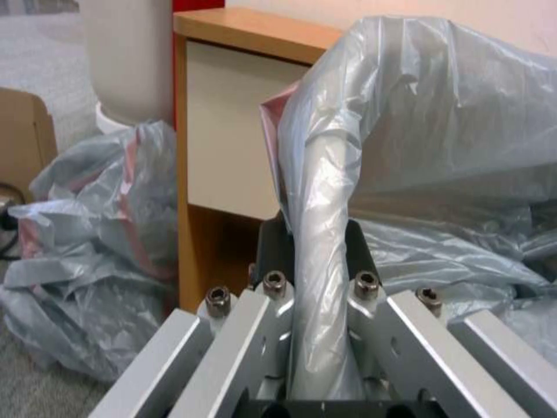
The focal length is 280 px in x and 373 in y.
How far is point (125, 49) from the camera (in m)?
0.820
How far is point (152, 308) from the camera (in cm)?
45.4
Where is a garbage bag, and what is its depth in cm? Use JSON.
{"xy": [87, 295], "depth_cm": 39.7}
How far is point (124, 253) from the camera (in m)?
0.425
